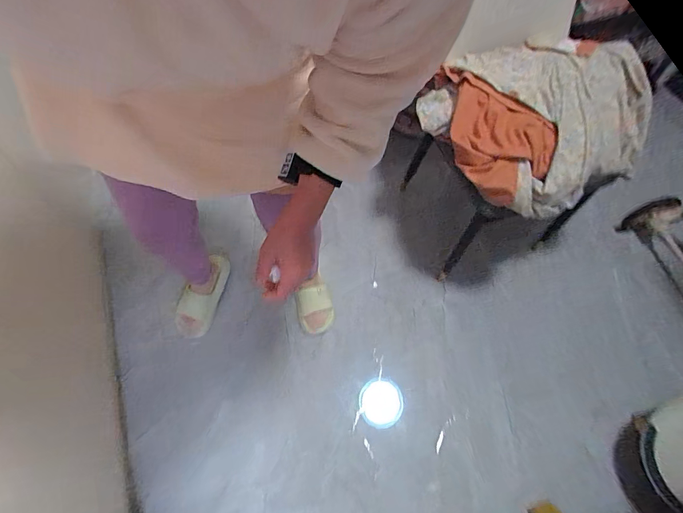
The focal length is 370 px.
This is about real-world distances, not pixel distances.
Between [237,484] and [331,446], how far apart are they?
0.816 ft

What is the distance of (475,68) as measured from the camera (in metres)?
0.795

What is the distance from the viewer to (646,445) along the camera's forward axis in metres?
0.868

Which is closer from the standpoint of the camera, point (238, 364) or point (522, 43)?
point (522, 43)

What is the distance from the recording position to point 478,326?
1163 millimetres

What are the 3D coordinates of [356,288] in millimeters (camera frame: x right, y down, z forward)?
(47, 99, 1161)

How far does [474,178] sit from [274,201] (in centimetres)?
41.7

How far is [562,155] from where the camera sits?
2.288 feet

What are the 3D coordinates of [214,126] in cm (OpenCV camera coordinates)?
(-18.3, -18.6, 53.4)

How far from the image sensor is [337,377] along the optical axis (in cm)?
106.3

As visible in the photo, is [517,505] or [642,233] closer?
[517,505]

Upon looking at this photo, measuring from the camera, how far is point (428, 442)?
100.8cm

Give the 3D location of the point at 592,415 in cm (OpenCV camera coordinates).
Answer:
(68.9, 43.8, 102.2)

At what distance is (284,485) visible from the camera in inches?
36.71

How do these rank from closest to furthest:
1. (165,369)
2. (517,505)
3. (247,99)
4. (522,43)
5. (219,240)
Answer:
(247,99) → (522,43) → (517,505) → (165,369) → (219,240)

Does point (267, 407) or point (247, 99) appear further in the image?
point (267, 407)

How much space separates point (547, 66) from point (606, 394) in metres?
0.844

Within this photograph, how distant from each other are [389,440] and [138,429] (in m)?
0.666

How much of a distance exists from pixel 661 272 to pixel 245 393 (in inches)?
48.29

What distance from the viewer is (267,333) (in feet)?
3.598

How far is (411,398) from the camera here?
106.0 centimetres

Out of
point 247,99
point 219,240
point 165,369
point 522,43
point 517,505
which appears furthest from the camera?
point 219,240

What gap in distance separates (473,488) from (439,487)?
0.282ft
